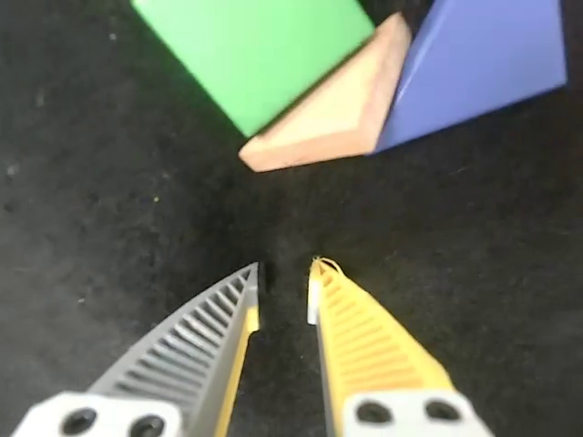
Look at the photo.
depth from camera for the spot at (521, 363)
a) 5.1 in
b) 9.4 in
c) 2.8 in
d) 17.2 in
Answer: a)
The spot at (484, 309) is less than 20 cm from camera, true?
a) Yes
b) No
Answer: a)
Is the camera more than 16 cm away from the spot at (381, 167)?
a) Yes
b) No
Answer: b)
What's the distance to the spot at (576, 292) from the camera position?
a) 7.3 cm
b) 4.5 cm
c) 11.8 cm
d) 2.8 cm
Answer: c)
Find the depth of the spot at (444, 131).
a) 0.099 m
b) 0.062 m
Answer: a)
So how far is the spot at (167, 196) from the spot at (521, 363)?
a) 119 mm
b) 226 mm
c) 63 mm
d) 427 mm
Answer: a)
